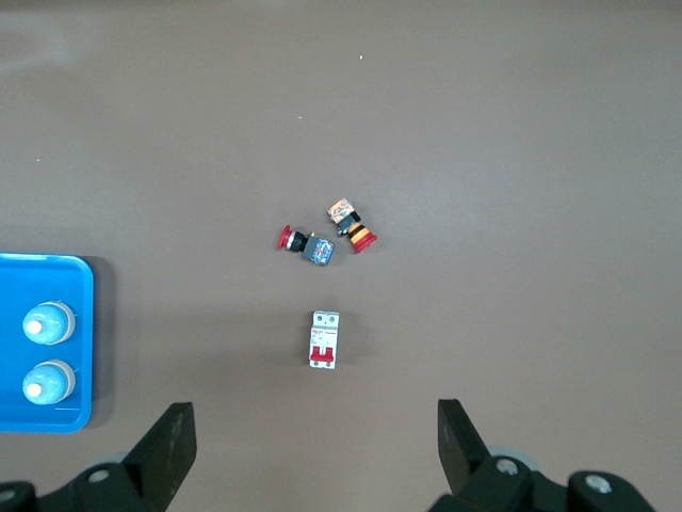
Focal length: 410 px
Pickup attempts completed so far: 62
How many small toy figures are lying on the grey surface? Two
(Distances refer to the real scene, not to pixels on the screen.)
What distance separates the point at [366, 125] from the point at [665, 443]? About 65.8 centimeters, straight-line.
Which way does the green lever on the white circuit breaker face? The lever on the white circuit breaker is red, not green.
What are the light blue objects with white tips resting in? A blue tray
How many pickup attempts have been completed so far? 62 attempts
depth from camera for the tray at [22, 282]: 62.4 centimeters.
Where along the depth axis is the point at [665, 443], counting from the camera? Looks like 61.9 centimeters.
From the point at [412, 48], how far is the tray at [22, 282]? Around 68.9 centimeters, point to point.
